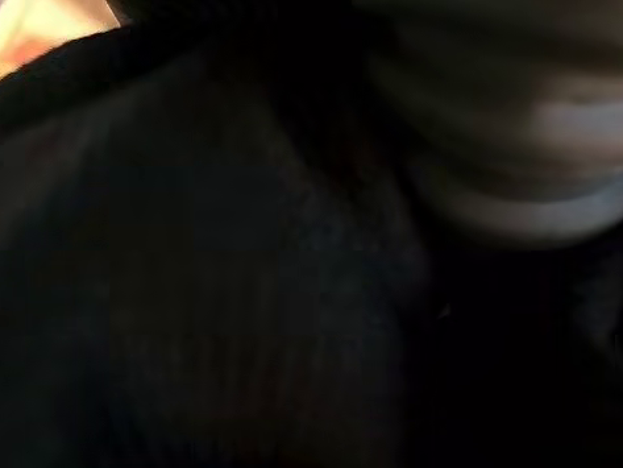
The surface at (41, 266) is how far from the camera?
(1) 4.0 cm
(2) 6.3 cm
(3) 2.5 cm
-> 2
How far into the scene is the surface at (303, 408), counting from the camera?
(1) 15.5 cm
(2) 9.7 cm
(3) 6.1 cm
-> 3
The surface at (323, 286) — depth?
(1) 12.3 cm
(2) 23.9 cm
(3) 6.3 cm
(4) 46.6 cm
-> 3
Distance of the surface at (37, 143) from the lens?
(1) 6.9 cm
(2) 3.2 cm
(3) 1.5 cm
-> 1
i need the depth for the surface at (170, 117)
(1) 3.2 cm
(2) 6.9 cm
-> 2
